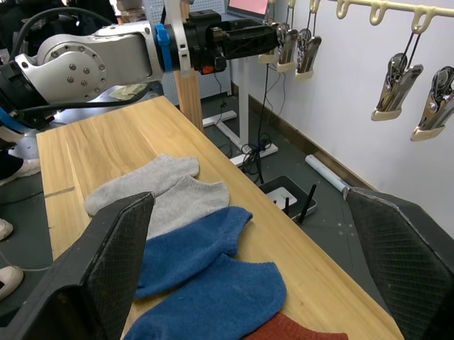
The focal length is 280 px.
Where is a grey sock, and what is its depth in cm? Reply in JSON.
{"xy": [159, 175], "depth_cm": 46.9}
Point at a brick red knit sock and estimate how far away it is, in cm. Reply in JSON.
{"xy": [281, 327], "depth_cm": 27.7}
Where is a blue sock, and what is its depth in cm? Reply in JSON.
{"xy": [175, 255], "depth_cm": 33.7}
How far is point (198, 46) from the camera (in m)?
0.30
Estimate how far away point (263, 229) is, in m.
0.38
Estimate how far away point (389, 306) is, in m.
0.08
